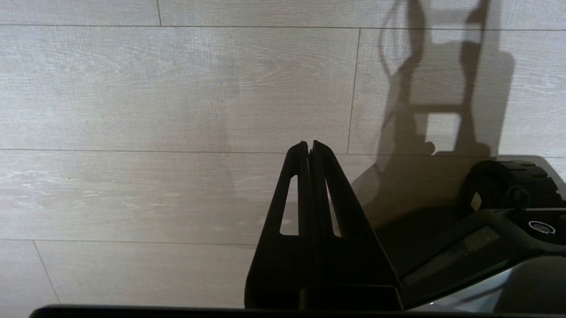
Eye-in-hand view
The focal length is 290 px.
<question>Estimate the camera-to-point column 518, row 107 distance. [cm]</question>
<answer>~45.1 cm.</answer>
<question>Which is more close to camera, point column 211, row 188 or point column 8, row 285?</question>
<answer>Point column 211, row 188.</answer>
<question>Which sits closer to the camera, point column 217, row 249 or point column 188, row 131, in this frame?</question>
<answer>Point column 188, row 131.</answer>
